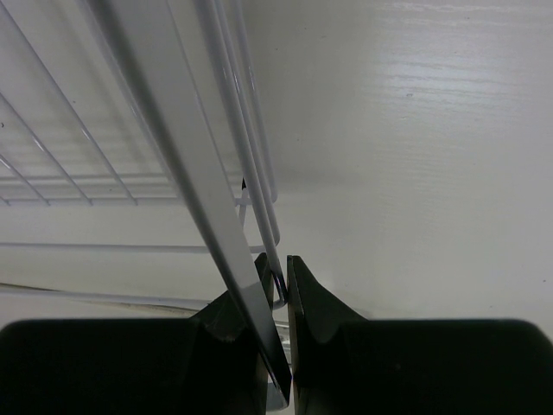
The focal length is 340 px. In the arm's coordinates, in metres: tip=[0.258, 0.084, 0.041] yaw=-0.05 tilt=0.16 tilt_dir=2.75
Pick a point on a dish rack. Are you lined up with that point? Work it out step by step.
Dish rack: pixel (45, 173)
Spot straight below the gripper: (292, 173)
Gap right in the image ≈ -0.158 m
Gap up in the image ≈ -0.016 m
Image right, in the arm's axes = (cos(yaw), sin(yaw)) = (cos(-0.05), sin(-0.05)) = (0.999, -0.050)
Image up, in the arm's axes = (-sin(yaw), cos(yaw)) = (0.050, 0.999)
Move = gap right × image right + gap up × image up = -0.158 × (0.999, -0.050) + (-0.016) × (0.050, 0.999) = (-0.159, -0.008) m
New position = tip + move = (0.258, 0.084) + (-0.159, -0.008) = (0.099, 0.076) m
Distance to move = √((-0.159)² + (-0.008)²) = 0.159 m
Lined up (within 0.02 m)? 0.159 ≥ 0.02, so no
